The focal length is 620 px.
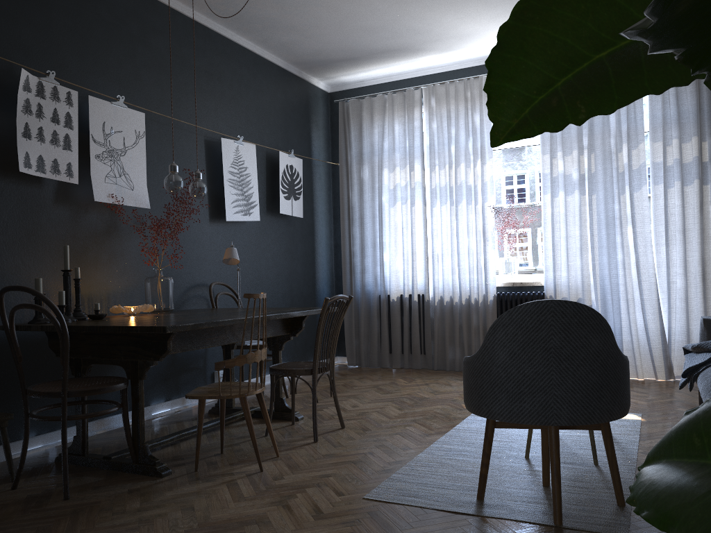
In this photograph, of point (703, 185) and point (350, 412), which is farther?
point (703, 185)

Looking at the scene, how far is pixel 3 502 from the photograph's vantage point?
8.55ft

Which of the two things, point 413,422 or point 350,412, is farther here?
point 350,412

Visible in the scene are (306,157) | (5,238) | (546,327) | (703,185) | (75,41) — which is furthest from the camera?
(306,157)

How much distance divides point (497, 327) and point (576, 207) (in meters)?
3.54

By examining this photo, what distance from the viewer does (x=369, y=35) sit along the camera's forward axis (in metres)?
5.30

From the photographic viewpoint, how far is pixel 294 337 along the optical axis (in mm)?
5926

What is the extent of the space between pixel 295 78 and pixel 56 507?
182 inches

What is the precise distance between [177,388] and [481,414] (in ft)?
9.07

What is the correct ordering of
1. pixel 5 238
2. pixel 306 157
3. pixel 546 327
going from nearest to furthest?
1. pixel 546 327
2. pixel 5 238
3. pixel 306 157

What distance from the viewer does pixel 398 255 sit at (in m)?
6.19

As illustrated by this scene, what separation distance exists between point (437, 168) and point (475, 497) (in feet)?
13.1

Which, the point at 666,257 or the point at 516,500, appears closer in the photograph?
the point at 516,500

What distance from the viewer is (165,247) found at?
3979mm

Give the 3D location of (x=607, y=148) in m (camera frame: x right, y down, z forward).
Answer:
(2.15, -1.09, 5.25)

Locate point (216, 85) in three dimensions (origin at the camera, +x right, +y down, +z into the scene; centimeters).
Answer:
(-112, -154, 498)

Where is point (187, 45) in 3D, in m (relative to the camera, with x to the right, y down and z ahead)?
(-1.28, -1.76, 4.68)

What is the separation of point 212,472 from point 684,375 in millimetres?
2670

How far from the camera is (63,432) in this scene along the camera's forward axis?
267 centimetres

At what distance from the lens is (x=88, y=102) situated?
3.84 meters

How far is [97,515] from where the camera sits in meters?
2.42

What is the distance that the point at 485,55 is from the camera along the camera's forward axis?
5.86m

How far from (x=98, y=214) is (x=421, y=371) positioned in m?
3.32
